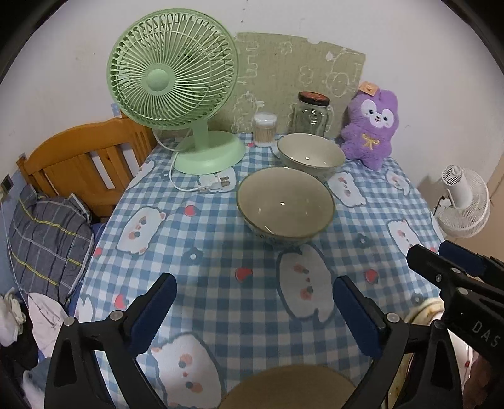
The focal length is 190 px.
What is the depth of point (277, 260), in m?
0.26
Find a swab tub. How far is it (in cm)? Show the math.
Position in the image: (265, 129)
Edges: (252, 129), (276, 130)
Size in pixels = √((276 - 252)² + (130 - 129)²) = 24 px
Physical size ≈ 5.4 cm
Depth = focal length × physical size / size in pixels = 190 × 5.4 / 24 = 42.8 cm
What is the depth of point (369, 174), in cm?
39.9
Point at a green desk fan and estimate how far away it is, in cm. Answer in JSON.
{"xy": [176, 94], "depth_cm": 21.6}
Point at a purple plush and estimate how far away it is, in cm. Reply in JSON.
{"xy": [370, 126], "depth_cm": 35.5}
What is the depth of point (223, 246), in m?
0.27
